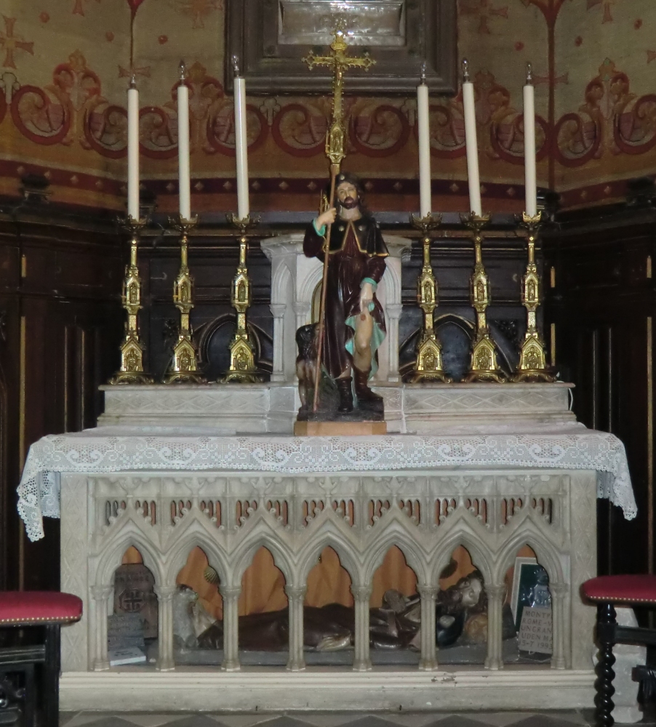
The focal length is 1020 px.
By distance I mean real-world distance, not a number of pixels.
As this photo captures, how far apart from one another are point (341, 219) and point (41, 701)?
7.63ft

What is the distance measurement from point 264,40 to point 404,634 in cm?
338

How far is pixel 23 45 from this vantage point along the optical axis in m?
5.50

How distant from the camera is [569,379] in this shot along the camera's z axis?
5.72 m

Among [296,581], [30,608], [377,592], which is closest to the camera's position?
[30,608]

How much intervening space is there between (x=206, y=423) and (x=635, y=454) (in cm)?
223

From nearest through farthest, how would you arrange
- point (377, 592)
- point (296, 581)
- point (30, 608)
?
point (30, 608), point (296, 581), point (377, 592)

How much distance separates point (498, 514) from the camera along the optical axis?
14.4 feet

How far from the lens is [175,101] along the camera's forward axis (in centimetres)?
585

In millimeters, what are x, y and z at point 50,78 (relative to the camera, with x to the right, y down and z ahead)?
(-1526, -1570, 5590)

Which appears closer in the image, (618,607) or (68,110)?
(618,607)

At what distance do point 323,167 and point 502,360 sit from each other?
151 cm

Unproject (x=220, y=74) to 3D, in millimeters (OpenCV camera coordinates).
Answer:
(-622, -1676, 5891)

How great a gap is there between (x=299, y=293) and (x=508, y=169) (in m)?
1.72

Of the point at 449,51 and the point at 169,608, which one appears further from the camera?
the point at 449,51

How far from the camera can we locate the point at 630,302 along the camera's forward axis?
534 centimetres

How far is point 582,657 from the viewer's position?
433cm

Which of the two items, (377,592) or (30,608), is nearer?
(30,608)

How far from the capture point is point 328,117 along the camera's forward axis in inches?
228

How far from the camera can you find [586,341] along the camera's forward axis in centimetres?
561

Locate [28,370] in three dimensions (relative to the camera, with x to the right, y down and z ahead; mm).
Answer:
(-1557, 36, 5273)

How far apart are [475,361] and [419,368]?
274 mm

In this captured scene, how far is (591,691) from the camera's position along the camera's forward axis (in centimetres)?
429
